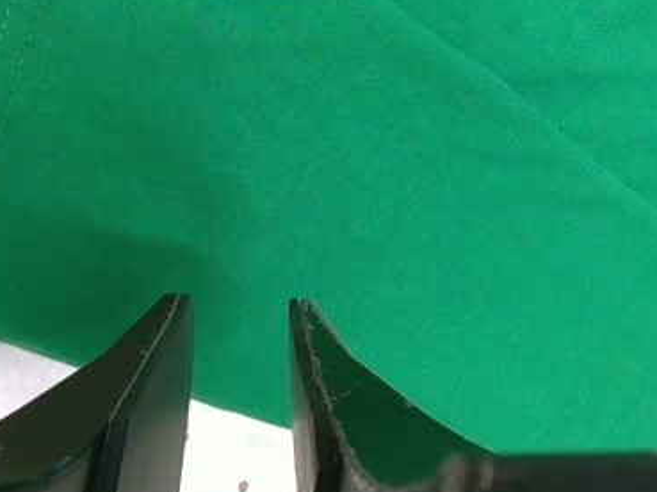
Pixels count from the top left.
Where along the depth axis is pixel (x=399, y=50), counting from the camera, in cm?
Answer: 18.4 centimetres.
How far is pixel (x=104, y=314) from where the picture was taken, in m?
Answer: 0.168 metres.
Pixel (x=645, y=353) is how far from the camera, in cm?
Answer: 27.2 centimetres.
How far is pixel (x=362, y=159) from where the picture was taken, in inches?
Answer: 7.4 inches.
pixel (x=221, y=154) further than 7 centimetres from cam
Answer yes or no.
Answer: Yes.
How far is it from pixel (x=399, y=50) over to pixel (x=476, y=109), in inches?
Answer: 1.3 inches.
